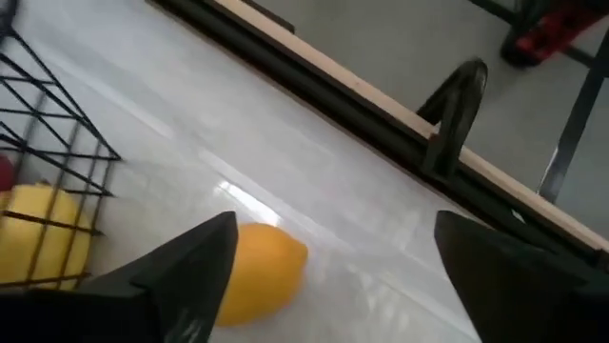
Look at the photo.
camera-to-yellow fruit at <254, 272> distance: 7 in
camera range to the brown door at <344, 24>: Can't see any brown door
